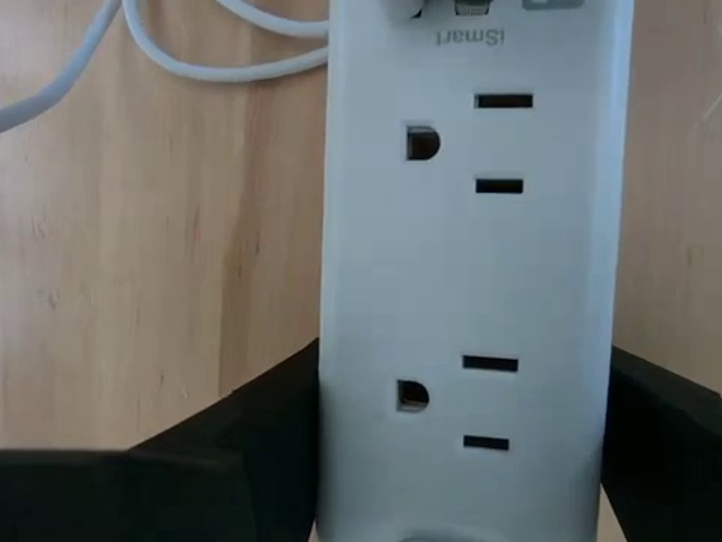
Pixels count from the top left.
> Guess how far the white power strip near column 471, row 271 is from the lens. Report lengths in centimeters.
7.2 centimeters from the camera.
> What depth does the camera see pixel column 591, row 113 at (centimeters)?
I'd say 6.7 centimeters.
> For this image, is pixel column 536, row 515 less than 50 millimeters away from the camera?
No
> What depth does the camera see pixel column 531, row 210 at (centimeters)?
Looks like 6.9 centimeters.
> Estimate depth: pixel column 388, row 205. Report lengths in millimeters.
Around 76 millimeters.
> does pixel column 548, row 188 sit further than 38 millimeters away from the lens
Yes
